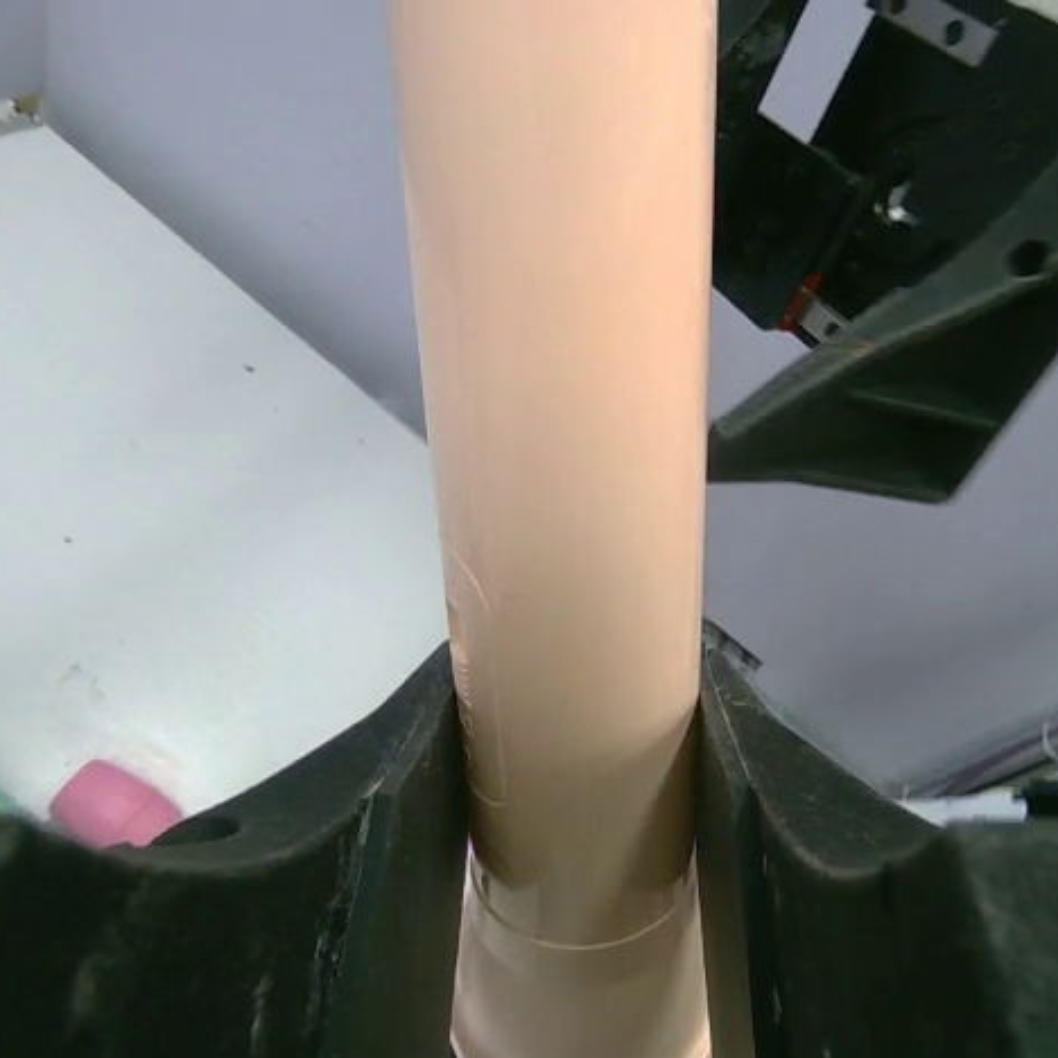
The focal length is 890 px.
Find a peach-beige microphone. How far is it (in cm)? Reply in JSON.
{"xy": [554, 114], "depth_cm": 8.3}
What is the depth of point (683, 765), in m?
0.12
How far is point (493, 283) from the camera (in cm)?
8.9
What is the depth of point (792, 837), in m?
0.07
